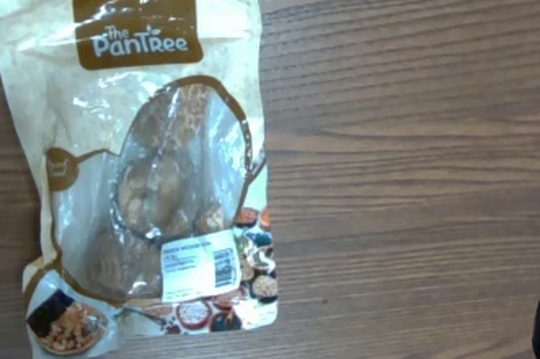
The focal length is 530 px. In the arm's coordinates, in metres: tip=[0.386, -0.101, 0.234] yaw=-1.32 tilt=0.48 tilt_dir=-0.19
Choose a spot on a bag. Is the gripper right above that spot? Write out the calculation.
Bag: at (128, 38)
Going straight down, the gripper lands at: (166, 166)
Gap right in the picture: about -0.022 m
Gap up in the picture: about 0.073 m
Picture right, in the arm's axes = (cos(yaw), sin(yaw)) = (cos(-1.32), sin(-1.32)) = (0.248, -0.969)
Picture up, in the arm's axes = (-sin(yaw), cos(yaw)) = (0.969, 0.248)
Move = gap right * picture right + gap up * picture up = -0.022 * (0.248, -0.969) + 0.073 * (0.969, 0.248) = (0.065, 0.039) m
New position = tip + move = (0.386, -0.101) + (0.065, 0.039) = (0.451, -0.062) m
Distance to move = sqrt(0.065^2 + 0.039^2) = 0.076 m
Lined up (within 0.02 m)? 0.076 >= 0.02, so no
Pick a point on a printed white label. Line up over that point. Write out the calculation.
Printed white label: at (201, 258)
Going straight down, the gripper lands at: (166, 166)
Gap right in the picture: about 0.020 m
Gap up in the picture: about -0.054 m
Picture right, in the arm's axes = (cos(yaw), sin(yaw)) = (cos(-1.32), sin(-1.32)) = (0.248, -0.969)
Picture up, in the arm's axes = (-sin(yaw), cos(yaw)) = (0.969, 0.248)
Move = gap right * picture right + gap up * picture up = 0.020 * (0.248, -0.969) + (-0.054) * (0.969, 0.248) = (-0.047, -0.033) m
New position = tip + move = (0.386, -0.101) + (-0.047, -0.033) = (0.339, -0.134) m
Distance to move = sqrt((-0.047)^2 + (-0.033)^2) = 0.057 m
Lined up before moving (within 0.02 m)? 0.057 >= 0.02, so no
